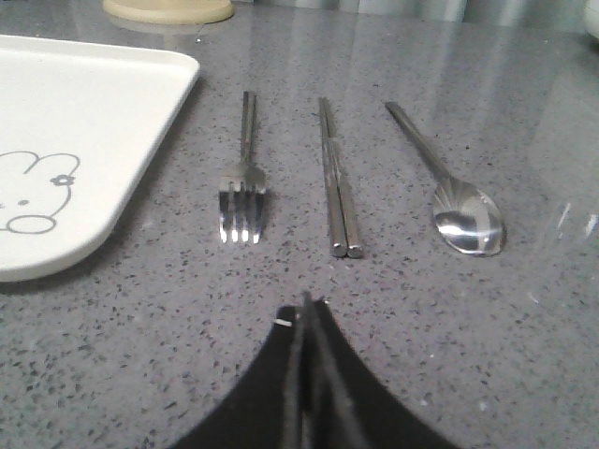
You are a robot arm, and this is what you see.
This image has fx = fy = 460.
Query: Would the spoon @ [469, 220] sit on the left once the photo is rotated through 180 degrees?
Result: yes
Query: Suppose another picture is butted against this photo's right edge. Is the tray @ [88, 109] nearer that shared border than the opposite edge?
Result: no
Query: Should the camera pan left to bring the spoon @ [469, 220] to the centre of the shot?
Result: no
Query: If the robot kept only the left half of the image, would the part of the tray @ [88, 109] still be visible?
Result: yes
